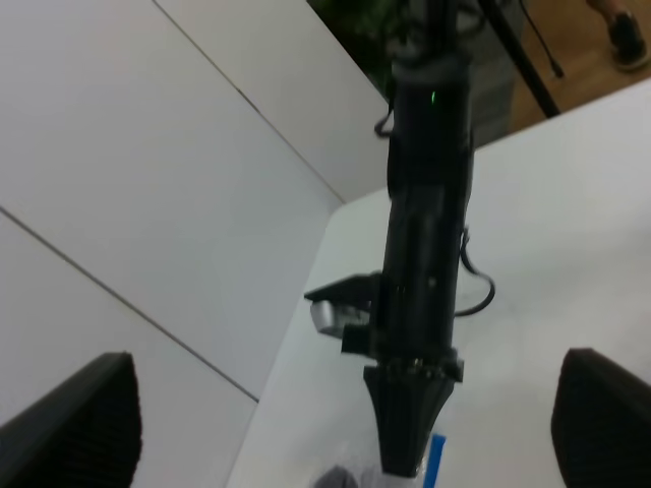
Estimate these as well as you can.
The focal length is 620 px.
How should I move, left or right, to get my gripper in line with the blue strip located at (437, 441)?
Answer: I'm going with right.
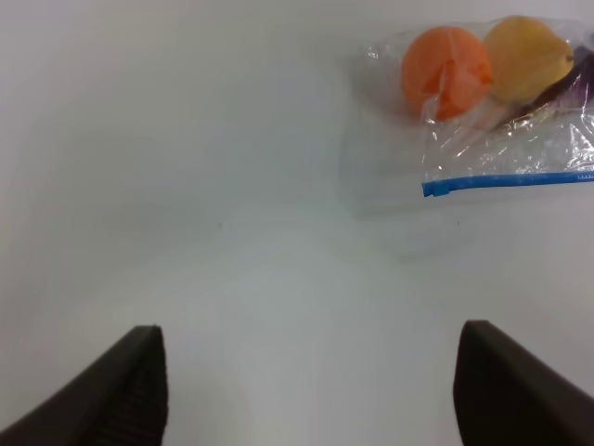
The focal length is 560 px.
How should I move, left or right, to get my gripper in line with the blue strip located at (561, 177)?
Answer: I'm going with right.
